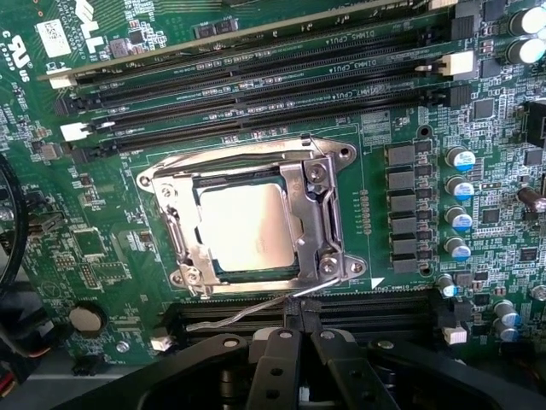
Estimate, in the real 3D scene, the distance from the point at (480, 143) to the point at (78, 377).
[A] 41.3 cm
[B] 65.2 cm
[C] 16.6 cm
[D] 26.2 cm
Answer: [D]
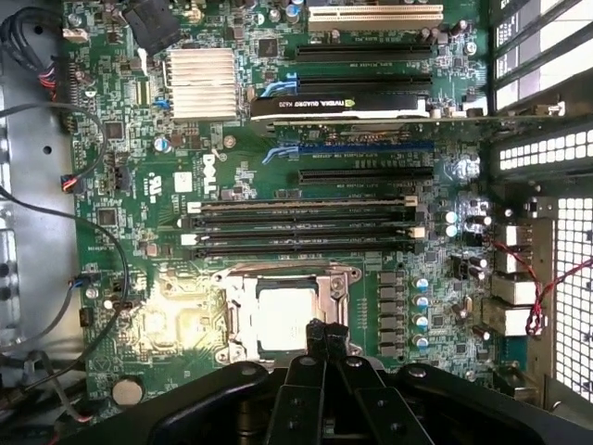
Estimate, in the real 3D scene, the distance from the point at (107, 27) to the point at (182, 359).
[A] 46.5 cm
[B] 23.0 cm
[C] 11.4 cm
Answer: [B]
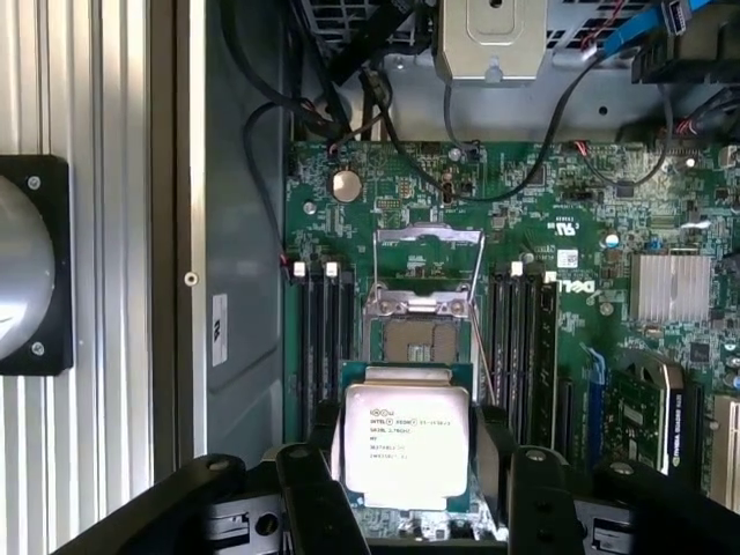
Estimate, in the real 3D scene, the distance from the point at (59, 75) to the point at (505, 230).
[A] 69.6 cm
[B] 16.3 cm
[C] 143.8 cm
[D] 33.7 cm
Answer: [D]
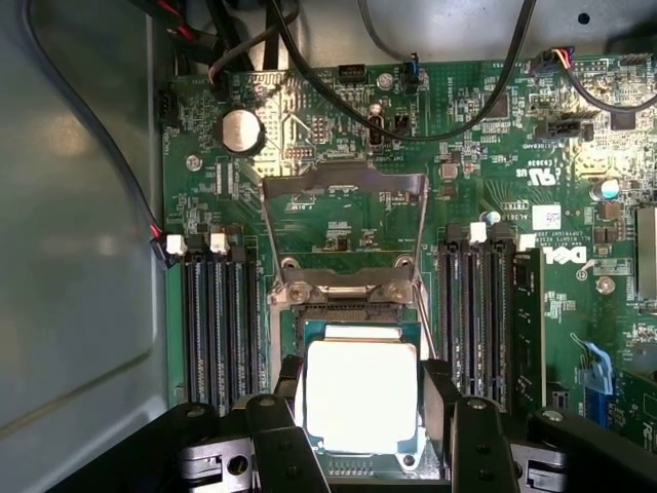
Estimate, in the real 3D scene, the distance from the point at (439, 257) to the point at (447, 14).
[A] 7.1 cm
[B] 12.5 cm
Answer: [B]
